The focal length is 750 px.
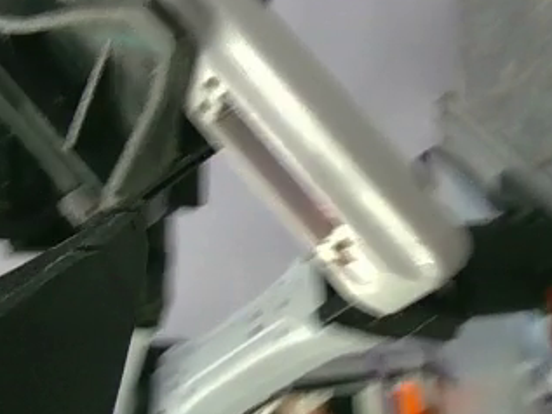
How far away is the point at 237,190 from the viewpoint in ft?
2.515

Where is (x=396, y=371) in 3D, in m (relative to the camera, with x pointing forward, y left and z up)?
(0.854, -0.137, -0.184)

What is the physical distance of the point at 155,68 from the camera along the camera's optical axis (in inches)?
7.52

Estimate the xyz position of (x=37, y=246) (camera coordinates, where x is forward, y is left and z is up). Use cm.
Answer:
(34.9, 10.3, -1.6)

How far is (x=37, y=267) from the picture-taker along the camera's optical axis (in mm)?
117

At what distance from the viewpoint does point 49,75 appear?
9.86 inches

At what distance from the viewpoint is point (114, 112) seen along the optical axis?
0.233 metres

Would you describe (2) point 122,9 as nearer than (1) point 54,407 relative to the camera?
No

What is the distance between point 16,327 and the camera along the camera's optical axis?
0.336 feet

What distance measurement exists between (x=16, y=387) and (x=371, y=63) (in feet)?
2.174

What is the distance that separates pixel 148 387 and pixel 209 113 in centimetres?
42.7

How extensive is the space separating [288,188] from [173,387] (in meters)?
0.399

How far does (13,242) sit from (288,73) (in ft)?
0.664

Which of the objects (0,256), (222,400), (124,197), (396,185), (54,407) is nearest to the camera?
(54,407)

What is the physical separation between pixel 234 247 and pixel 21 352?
0.683 m

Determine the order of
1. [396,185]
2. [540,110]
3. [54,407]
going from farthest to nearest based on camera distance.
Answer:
[540,110] > [396,185] > [54,407]

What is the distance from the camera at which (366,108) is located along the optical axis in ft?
2.460

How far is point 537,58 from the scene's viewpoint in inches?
18.69

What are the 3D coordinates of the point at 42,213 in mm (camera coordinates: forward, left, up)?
(338, 98, -2)

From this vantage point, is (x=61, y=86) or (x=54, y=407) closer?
(x=54, y=407)

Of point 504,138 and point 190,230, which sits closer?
point 504,138

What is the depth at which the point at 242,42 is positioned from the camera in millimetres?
182

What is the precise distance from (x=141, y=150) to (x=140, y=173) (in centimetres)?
1.4
